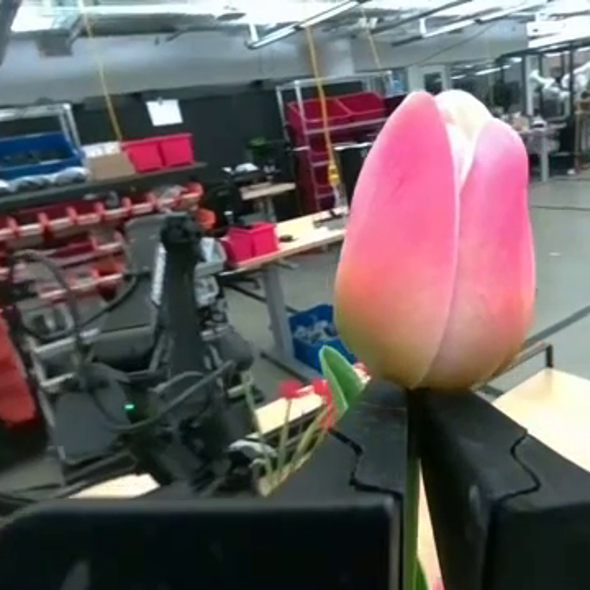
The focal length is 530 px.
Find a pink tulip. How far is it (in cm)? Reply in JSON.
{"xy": [436, 276], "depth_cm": 8.4}
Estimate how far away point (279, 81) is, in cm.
496.0
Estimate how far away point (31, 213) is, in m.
1.991
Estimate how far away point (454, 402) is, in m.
0.086
